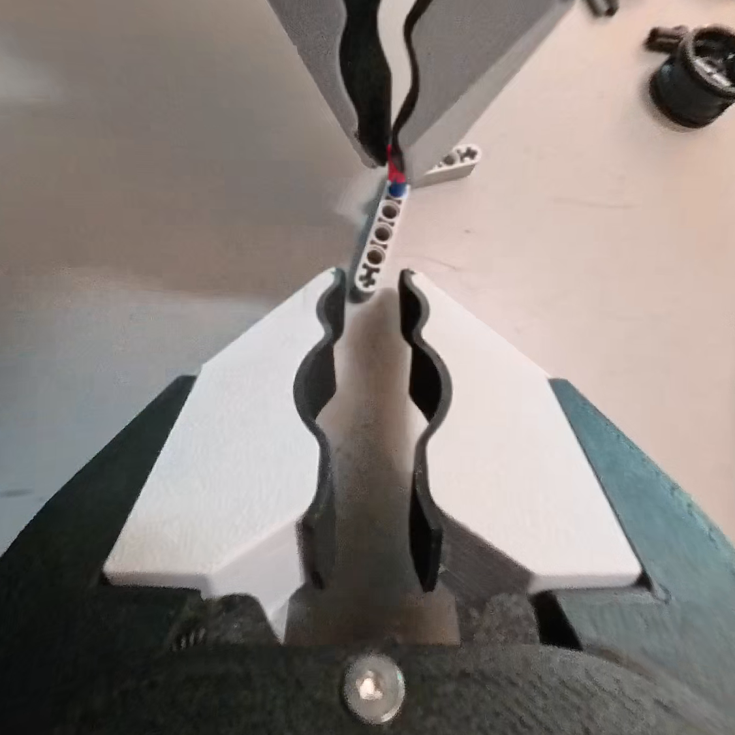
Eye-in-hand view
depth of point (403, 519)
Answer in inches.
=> ~5.8 inches
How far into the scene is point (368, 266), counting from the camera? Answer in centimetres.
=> ~15.3 centimetres
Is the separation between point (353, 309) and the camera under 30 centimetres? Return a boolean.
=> True
